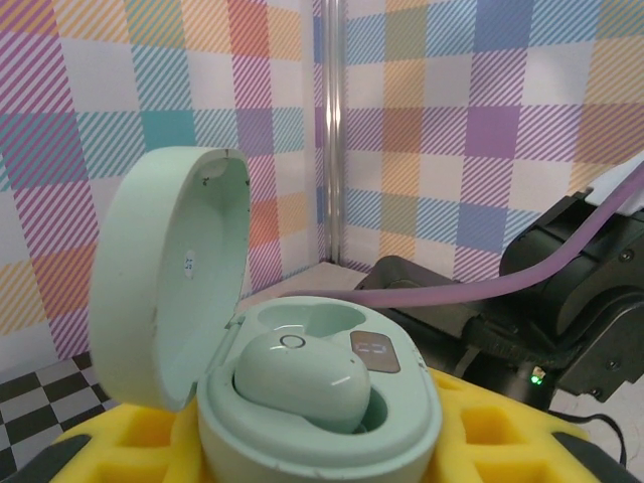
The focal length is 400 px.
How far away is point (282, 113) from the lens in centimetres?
79.0

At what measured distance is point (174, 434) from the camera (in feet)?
0.20

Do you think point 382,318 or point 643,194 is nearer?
point 382,318

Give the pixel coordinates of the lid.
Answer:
(166, 281)

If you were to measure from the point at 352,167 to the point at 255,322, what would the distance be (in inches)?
33.35

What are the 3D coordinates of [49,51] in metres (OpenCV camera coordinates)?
(-0.326, -0.234, 0.478)

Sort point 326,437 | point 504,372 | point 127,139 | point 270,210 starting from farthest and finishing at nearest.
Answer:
1. point 270,210
2. point 127,139
3. point 504,372
4. point 326,437

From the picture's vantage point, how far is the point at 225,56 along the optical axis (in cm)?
66.6

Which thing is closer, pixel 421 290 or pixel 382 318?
pixel 382 318

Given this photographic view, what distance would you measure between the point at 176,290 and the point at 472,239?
76.9cm

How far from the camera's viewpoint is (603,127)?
1.940 ft

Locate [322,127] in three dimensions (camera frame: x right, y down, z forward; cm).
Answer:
(1.4, -26.0, 88.9)

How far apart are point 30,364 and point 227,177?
1.945ft

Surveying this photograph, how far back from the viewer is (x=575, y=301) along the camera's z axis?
0.18m

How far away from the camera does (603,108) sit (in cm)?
58.5

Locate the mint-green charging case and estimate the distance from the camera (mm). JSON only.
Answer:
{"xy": [292, 443], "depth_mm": 49}

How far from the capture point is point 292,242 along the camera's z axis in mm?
880

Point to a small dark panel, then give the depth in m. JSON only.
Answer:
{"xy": [373, 351], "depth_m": 0.074}

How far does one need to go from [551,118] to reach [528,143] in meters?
0.05

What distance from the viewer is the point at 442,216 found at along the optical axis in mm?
796
